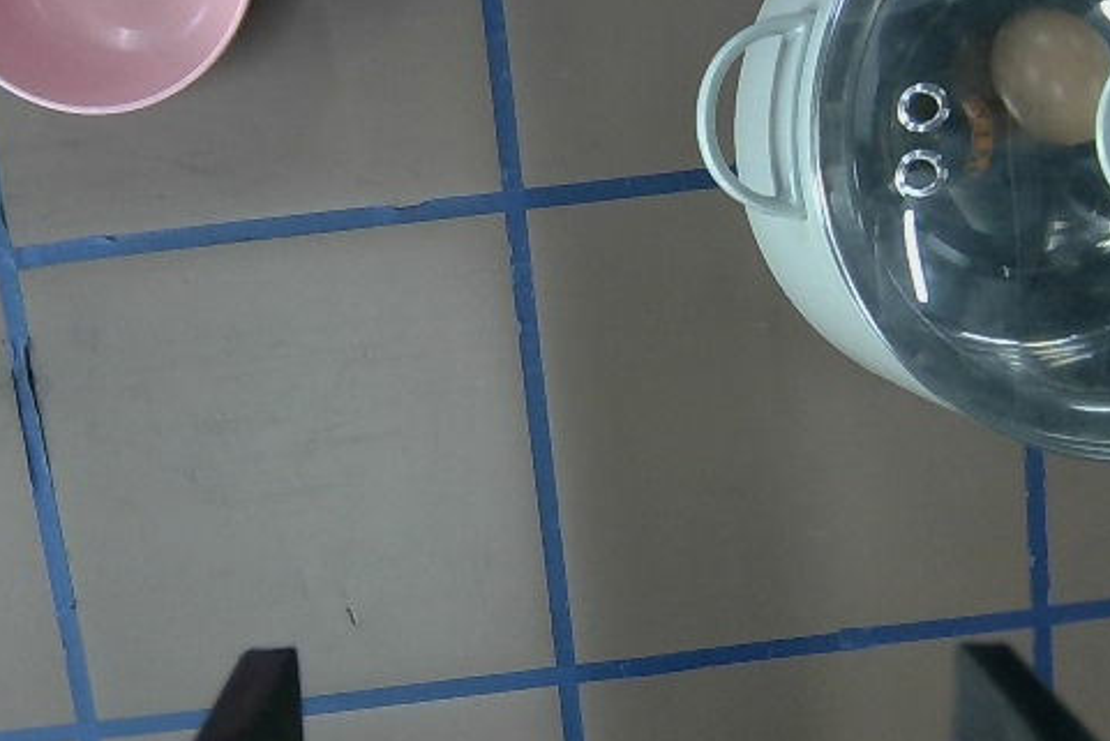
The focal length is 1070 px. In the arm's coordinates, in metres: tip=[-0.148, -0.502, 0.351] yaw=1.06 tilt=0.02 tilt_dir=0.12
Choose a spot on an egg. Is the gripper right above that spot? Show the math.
Egg: at (1051, 58)
Where the gripper would land: (552, 315)
Error right in the image ≈ 0.196 m
Error up in the image ≈ 0.112 m
Image right, in the arm's axes = (cos(yaw), sin(yaw)) = (cos(1.06), sin(1.06)) = (0.489, 0.872)
Image up, in the arm's axes = (-sin(yaw), cos(yaw)) = (-0.872, 0.489)
Move = error right × image right + error up × image up = 0.196 × (0.489, 0.872) + 0.112 × (-0.872, 0.489) = (-0.002, 0.226) m
Goal = tip + move = (-0.148, -0.502) + (-0.002, 0.226) = (-0.150, -0.276) m
Length of the move = √((-0.002)² + 0.226²) = 0.226 m
Lined up (within 0.02 m)? 0.226 ≥ 0.02, so no
